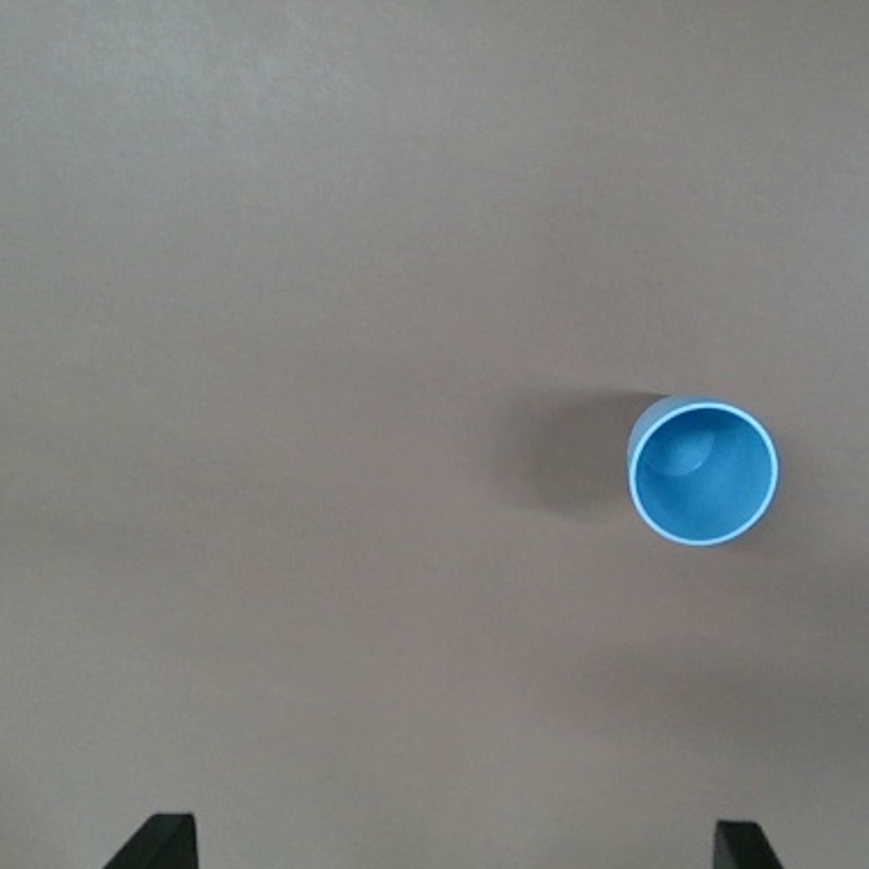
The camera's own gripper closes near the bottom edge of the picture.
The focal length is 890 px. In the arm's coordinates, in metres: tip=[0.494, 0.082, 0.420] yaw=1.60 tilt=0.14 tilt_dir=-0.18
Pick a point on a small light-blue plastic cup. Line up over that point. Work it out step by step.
Small light-blue plastic cup: pixel (701, 455)
Going straight down, the gripper lands at: (516, 447)
Offset right in the picture ≈ 0.119 m
Offset up in the picture ≈ -0.005 m
Picture right, in the arm's axes = (cos(yaw), sin(yaw)) = (cos(1.60), sin(1.60)) = (-0.029, 1.000)
Picture up, in the arm's axes = (-sin(yaw), cos(yaw)) = (-1.000, -0.029)
Move = offset right × picture right + offset up × picture up = 0.119 × (-0.029, 1.000) + (-0.005) × (-1.000, -0.029) = (0.002, 0.119) m
Goal = tip + move = (0.494, 0.082) + (0.002, 0.119) = (0.496, 0.201) m
Distance to move = √(0.002² + 0.119²) = 0.119 m
Lined up already (within 0.02 m)? 0.119 ≥ 0.02, so no
